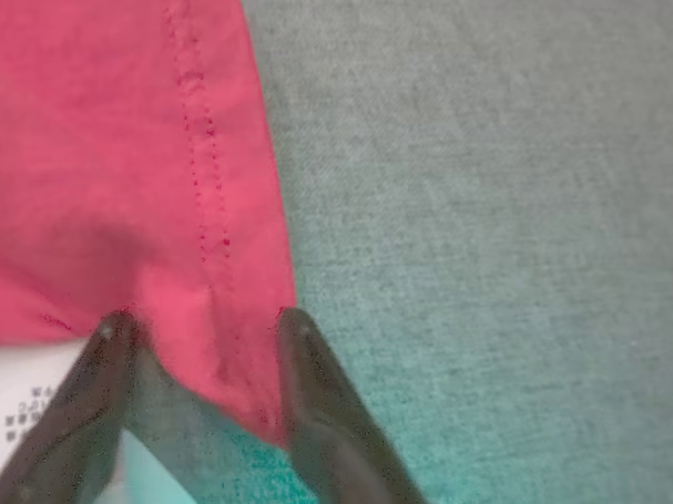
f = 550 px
The surface at 669,235 appears at a camera distance of 144 mm.
Of the two, the surface at 246,4 and the surface at 213,417, the one nearest the camera is the surface at 213,417.
Straight-line distance, the surface at 567,328 to the surface at 82,338: 97 mm.
Out of the surface at 82,338 and the surface at 88,420, the one further from the camera is the surface at 82,338.
The estimated depth of the surface at 458,264 from the camera is 124 mm.
The surface at 567,328 appears at a camera distance of 124 mm.
